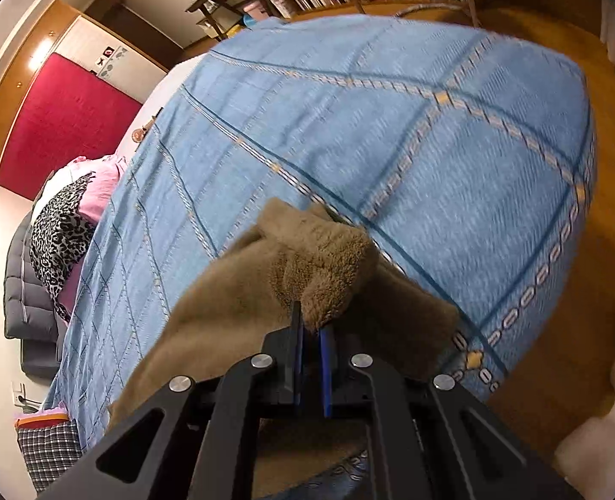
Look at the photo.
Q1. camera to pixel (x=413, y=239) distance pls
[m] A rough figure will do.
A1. 0.17 m

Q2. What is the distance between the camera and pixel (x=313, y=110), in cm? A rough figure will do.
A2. 27 cm

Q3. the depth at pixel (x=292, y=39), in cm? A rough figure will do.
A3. 37 cm

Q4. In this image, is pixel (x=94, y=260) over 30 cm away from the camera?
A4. yes

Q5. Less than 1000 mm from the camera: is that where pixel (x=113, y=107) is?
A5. no

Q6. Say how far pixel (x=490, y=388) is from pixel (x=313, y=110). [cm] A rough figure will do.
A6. 30 cm

